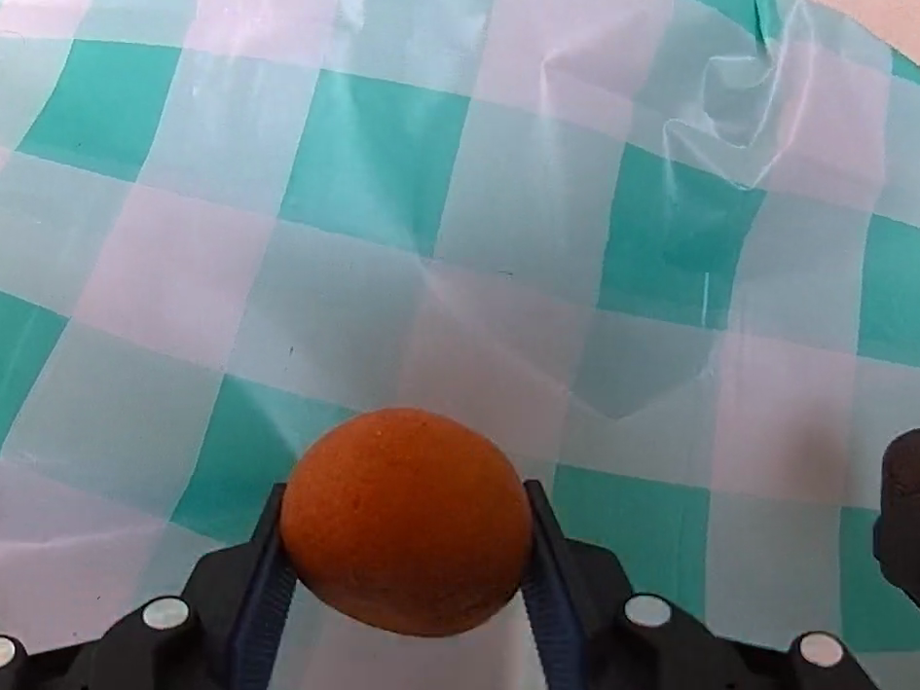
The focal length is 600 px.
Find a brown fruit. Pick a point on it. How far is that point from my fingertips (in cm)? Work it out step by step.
Where the fingertips would meet: pixel (410, 508), depth ≈ 13.1 cm
Brown fruit: pixel (404, 513), depth ≈ 9.1 cm
Forward = object depth − fingertip depth = 9.1 − 13.1 = -4.0 cm
Right of the fingertips ≈ -0.1 cm
Down from the fingertips ≈ -1.0 cm
Straight-line distance = √(forward² + right² + down²) = √((-4.0)² + (-0.1)² + (-1.0)²) = 4.1 cm
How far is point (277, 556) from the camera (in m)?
0.097
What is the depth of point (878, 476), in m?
0.171
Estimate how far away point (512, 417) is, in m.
0.196
